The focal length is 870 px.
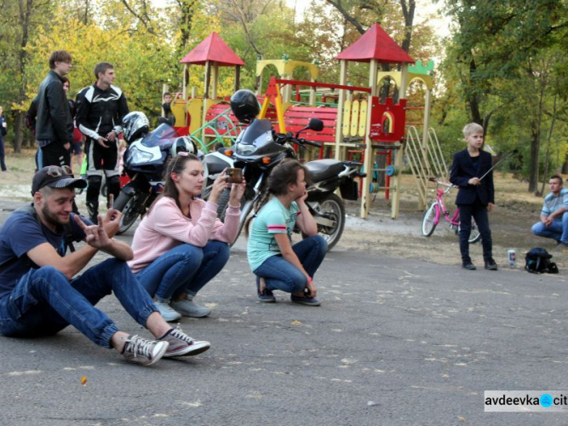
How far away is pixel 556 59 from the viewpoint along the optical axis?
26167 millimetres

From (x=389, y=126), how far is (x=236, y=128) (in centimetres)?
322

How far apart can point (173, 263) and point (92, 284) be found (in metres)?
0.95

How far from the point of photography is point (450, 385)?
182 inches

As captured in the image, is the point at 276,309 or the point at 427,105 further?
the point at 427,105

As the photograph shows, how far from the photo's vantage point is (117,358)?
4.77m

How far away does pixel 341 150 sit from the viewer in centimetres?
1729

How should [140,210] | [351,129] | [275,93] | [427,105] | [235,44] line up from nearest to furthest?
[140,210]
[275,93]
[351,129]
[427,105]
[235,44]

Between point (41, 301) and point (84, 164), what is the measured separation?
1307 cm

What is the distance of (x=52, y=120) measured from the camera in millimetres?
10044

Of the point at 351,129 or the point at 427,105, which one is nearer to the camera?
the point at 351,129

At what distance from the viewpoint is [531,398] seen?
4.47 metres

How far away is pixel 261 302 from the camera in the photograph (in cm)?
695

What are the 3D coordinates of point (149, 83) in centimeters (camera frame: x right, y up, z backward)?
(-522, 500, -3354)

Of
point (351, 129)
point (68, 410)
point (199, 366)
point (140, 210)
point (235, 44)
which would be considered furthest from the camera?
point (235, 44)

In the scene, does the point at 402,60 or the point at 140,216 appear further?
the point at 402,60

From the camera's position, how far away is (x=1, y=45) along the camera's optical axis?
47473 millimetres

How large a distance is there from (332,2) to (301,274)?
27950 millimetres

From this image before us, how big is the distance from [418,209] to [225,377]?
53.0 feet

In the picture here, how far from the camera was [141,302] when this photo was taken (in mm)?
4699

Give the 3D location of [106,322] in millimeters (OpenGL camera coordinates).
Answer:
(-927, -573, -4525)

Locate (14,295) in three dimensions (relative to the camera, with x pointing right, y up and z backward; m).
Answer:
(-1.47, -0.45, -4.73)

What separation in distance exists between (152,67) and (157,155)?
23.5 metres
